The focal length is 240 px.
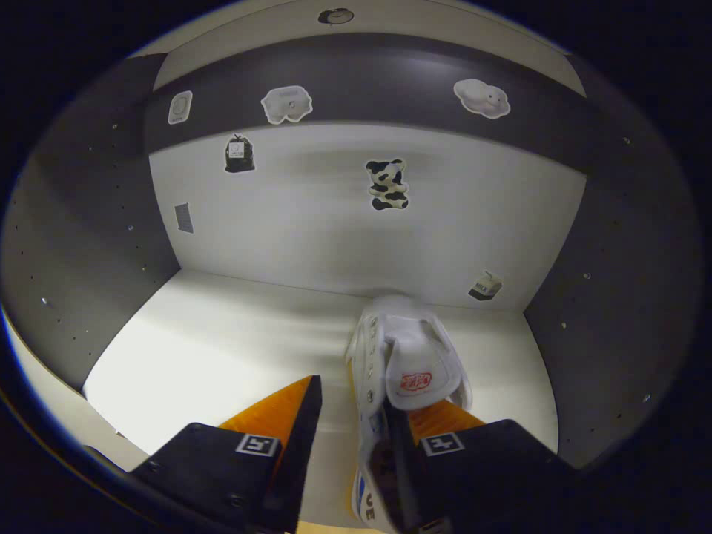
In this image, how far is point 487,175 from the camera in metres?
0.163

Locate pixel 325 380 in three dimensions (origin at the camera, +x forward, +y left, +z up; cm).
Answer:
(17.8, 2.6, -10.9)

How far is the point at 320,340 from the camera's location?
0.214m

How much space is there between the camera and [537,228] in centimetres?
18.0

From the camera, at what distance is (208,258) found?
262mm

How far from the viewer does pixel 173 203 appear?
21.4 centimetres

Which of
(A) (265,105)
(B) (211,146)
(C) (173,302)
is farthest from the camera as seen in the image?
(C) (173,302)

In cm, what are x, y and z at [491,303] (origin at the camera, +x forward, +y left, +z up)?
(24.8, -16.4, -4.9)

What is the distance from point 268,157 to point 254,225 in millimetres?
81

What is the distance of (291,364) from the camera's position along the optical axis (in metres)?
0.188

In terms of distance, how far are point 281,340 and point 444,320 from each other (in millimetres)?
174

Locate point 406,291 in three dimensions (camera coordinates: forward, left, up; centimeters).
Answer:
(25.2, -5.5, -3.1)

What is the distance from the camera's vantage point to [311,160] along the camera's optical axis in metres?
0.177

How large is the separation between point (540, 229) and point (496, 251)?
0.188ft

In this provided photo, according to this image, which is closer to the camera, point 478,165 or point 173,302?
point 478,165

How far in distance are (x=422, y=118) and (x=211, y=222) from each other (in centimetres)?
24.0

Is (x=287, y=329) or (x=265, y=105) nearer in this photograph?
(x=265, y=105)

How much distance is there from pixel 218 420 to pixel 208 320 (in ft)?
0.415

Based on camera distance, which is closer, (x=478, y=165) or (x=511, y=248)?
(x=478, y=165)

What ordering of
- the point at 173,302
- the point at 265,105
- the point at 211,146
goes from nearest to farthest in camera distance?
the point at 265,105 → the point at 211,146 → the point at 173,302

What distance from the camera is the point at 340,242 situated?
0.737 feet

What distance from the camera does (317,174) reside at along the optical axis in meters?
0.185

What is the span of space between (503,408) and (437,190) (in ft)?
0.747
